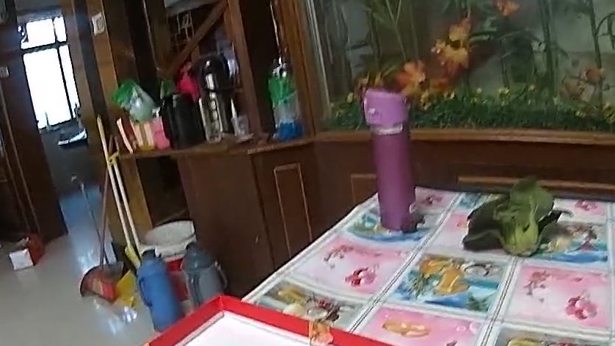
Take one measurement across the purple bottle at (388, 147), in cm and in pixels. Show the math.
Actual size ≈ 22.0 cm
Endpoints: (383, 89), (397, 230)
Apparent size = √((397 - 383)² + (230 - 89)²) = 142 px
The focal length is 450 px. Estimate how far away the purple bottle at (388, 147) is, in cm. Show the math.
Depth = focal length × actual size / apparent size = 450 × 22.0 / 142 = 69.7 cm
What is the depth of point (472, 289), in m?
0.512
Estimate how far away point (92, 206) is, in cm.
394.2
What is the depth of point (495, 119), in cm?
132.6
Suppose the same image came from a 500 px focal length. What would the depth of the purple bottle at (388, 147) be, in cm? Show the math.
Depth = focal length × actual size / apparent size = 500 × 22.0 / 142 = 77.5 cm
